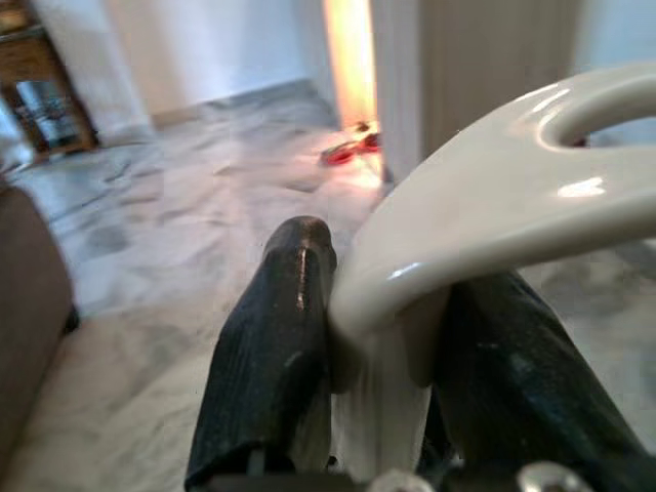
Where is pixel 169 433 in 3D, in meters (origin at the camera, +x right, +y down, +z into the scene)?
(-0.350, 0.423, 0.926)

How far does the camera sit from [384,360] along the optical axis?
0.224ft

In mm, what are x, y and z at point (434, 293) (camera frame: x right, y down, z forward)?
(17, 8, 65)

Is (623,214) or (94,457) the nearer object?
(623,214)

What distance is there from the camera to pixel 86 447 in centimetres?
92.3

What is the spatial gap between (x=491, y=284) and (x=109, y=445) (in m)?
1.086

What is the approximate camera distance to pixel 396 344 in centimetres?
6.7

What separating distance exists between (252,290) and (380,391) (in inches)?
1.14

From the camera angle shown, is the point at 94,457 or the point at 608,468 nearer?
the point at 608,468

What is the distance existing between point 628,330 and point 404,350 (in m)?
1.105

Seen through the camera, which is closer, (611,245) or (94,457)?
(611,245)

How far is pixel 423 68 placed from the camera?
1.029 meters

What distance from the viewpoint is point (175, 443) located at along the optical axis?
0.909 metres

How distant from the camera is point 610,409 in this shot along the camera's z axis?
0.062 m

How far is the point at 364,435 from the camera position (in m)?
0.083

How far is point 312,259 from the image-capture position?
72 millimetres

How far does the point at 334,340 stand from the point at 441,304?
18 millimetres

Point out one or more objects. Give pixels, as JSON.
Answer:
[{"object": "looped dustpan handle", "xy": [511, 216]}]
